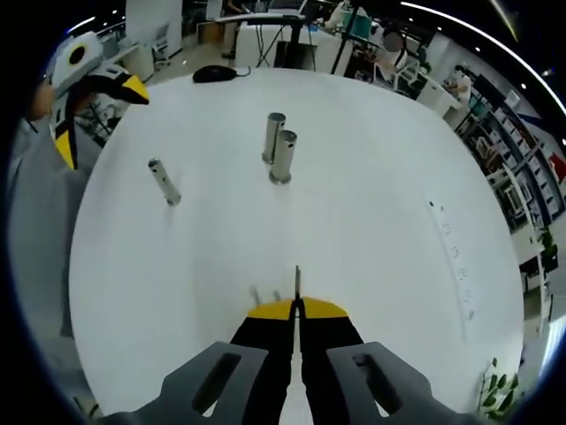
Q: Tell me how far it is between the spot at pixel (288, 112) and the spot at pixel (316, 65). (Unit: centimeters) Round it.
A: 183
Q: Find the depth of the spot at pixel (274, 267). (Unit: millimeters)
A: 175
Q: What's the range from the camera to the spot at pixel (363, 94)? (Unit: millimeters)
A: 424
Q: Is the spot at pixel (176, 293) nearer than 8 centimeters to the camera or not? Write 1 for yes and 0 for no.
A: 0
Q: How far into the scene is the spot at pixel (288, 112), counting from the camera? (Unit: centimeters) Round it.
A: 30
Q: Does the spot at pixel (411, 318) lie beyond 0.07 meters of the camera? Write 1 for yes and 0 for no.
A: 1
